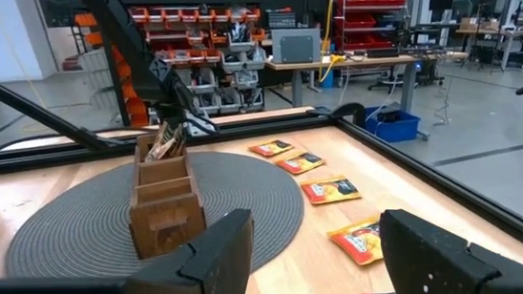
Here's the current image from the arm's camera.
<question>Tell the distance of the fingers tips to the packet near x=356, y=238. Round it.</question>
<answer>27 centimetres</answer>
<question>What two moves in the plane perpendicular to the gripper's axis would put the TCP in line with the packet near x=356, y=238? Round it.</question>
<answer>7 centimetres to the right / 15 centimetres down</answer>
